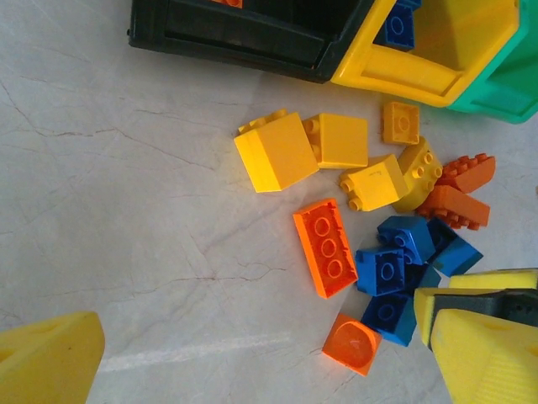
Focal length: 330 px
Is it more than 30 cm in a straight line from the gripper's fingertips to the long orange brick seen at 325,247? no
Tell me: right or left, which way does the small orange brick seen at 353,344 have to move to be centred across the width of the photo? left
Down or up in the picture: which way must the long orange brick seen at 325,247 go to end up at the small orange brick seen at 353,344? down
